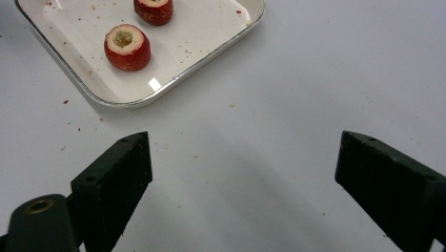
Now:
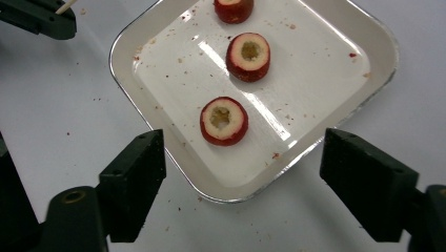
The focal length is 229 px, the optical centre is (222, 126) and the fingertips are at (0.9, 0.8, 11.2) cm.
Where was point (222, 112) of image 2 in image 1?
[126, 39]
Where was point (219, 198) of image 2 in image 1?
[115, 102]
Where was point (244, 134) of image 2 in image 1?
[147, 62]
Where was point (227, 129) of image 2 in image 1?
[128, 47]
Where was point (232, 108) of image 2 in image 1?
[134, 32]
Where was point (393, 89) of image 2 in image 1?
[268, 36]
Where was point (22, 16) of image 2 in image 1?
out of view
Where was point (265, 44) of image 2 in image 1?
out of view
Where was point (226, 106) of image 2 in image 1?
[129, 31]
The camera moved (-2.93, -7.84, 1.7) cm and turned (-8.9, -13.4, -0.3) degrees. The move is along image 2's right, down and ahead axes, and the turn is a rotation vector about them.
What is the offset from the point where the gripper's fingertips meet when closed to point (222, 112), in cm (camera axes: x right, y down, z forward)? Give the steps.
Same point in image 1: (126, 39)
Lens distortion: small
Corrected for the turn = (126, 39) rotated by (8.9, 13.4, 0.3) degrees = (180, 3)
Parallax in y = 3 − 112 = -109 px
Pixels from centre = 3 − 126 = -123 px
Depth = (focal length × move down − pixels from centre × move ahead) / parallax = (229 × (-7.84) − (-123) × 1.7) / (-109) = (-1795.36 − (-209.1)) / (-109) = -1586.26 / (-109) = 14.6 cm
Right of the camera = (x − centre x) × depth / focal length = (222 − 222) × 14.6 / 229 = 0.0 cm
Down from the camera = (y − centre y) × depth / focal length = (112 − 126) × 14.6 / 229 = -0.9 cm
Offset = (right, down, depth) − fingertips = (0.0, -0.9, 14.6) − (0.9, 0.8, 11.2) = (-0.9, -1.7, 3.4) cm
Would closing now pinch that exact spot? no
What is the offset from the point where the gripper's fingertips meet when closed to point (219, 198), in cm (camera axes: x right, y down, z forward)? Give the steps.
Same point in image 1: (115, 102)
Lens distortion: small
Corrected for the turn = (115, 102) rotated by (8.9, 13.4, 0.3) degrees = (173, 68)
Parallax in y = 68 − 198 = -130 px
Pixels from centre = 68 − 126 = -58 px
Depth = (focal length × move down − pixels from centre × move ahead) / parallax = (229 × (-7.84) − (-58) × 1.7) / (-130) = (-1795.36 − (-98.6)) / (-130) = -1696.76 / (-130) = 13.1 cm
Right of the camera = (x − centre x) × depth / focal length = (219 − 222) × 13.1 / 229 = -0.2 cm
Down from the camera = (y − centre y) × depth / focal length = (198 − 126) × 13.1 / 229 = 4.1 cm
Offset = (right, down, depth) − fingertips = (-0.2, 4.1, 13.1) − (0.9, 0.8, 11.2) = (-1.1, 3.3, 1.9) cm
Would closing now pinch that exact spot? no
